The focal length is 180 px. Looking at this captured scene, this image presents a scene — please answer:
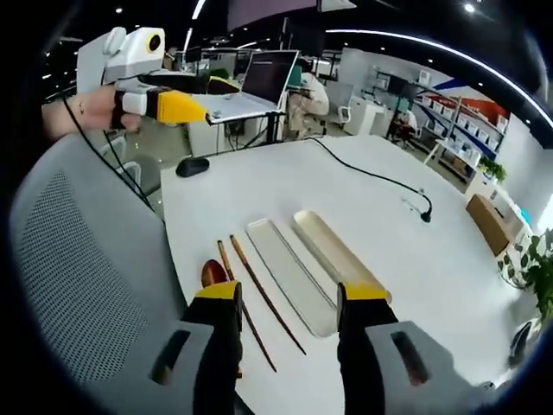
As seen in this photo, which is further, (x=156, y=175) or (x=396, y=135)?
(x=396, y=135)

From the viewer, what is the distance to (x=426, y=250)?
0.342m

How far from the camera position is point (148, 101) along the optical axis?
4.70 inches

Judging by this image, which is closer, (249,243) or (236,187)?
(249,243)

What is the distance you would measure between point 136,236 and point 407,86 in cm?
458.4

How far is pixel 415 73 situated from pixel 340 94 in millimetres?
4542

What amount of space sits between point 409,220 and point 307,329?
39.9cm

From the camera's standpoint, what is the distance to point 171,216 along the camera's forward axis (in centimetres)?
33.3

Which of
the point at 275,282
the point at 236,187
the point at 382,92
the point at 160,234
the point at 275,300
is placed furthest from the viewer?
the point at 382,92

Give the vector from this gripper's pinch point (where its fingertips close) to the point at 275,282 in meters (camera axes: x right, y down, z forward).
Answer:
(-0.028, 0.070, 0.138)

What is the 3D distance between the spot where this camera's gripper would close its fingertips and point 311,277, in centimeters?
16.8

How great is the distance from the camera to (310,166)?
55.9 cm

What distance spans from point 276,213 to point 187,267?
8.23 inches

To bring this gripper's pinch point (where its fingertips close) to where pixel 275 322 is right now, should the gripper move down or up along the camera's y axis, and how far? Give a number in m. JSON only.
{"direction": "down", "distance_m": 0.113}

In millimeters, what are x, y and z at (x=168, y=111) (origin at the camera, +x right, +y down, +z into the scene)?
(-109, -83, 127)

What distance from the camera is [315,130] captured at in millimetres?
2719

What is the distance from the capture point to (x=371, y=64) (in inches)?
173.72

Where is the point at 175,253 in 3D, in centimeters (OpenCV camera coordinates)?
(-19.5, 9.2, 27.2)

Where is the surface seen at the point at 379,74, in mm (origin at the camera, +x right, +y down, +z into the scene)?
(3154, -4277, 4460)

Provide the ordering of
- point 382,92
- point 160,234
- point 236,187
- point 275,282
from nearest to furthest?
point 275,282 → point 160,234 → point 236,187 → point 382,92

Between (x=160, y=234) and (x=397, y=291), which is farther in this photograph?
(x=160, y=234)

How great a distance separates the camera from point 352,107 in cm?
325.3

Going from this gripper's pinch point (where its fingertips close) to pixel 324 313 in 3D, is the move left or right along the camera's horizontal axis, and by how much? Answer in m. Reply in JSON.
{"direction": "right", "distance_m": 0.046}

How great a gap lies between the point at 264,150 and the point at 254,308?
0.504 m

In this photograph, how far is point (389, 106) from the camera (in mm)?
3567

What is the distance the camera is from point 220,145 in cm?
212.4

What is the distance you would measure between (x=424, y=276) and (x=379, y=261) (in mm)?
125
